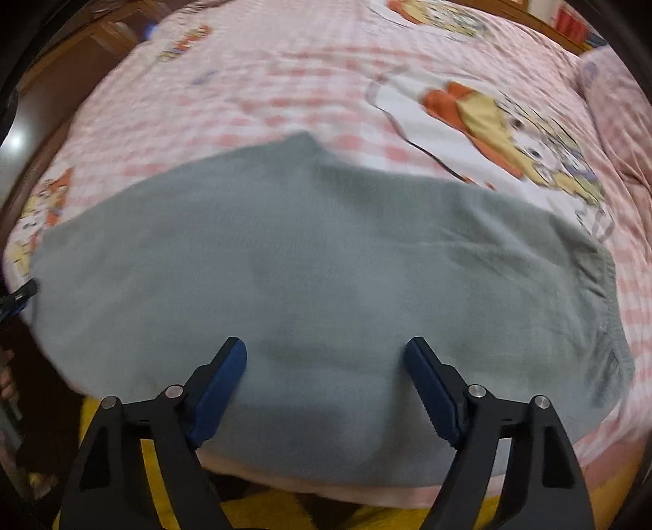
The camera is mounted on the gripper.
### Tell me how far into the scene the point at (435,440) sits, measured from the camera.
9.7 centimetres

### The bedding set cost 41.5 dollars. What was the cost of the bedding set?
41.5 dollars

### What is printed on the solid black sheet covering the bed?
The sheet is not solid black; it is pink and white checked with cartoon characters printed on it.

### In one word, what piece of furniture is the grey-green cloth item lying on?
Bed

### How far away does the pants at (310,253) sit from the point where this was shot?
13.7 centimetres

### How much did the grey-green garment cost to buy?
Can't tell from the photo

